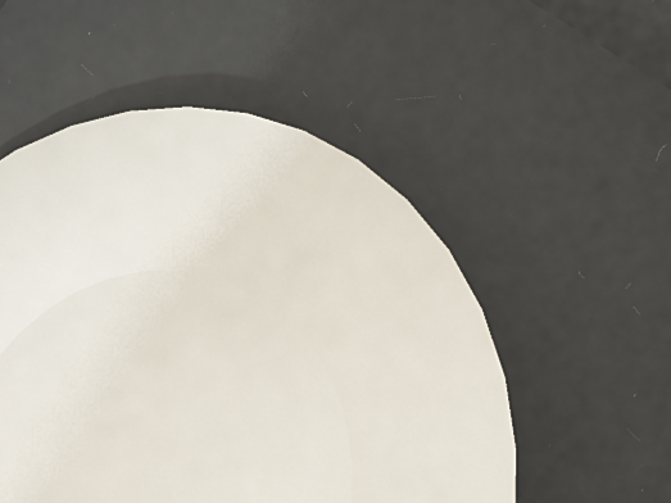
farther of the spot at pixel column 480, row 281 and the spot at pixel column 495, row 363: spot at pixel column 480, row 281
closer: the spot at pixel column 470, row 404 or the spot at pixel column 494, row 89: spot at pixel column 470, row 404
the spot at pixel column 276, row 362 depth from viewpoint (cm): 44.9
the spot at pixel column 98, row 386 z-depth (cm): 46.8
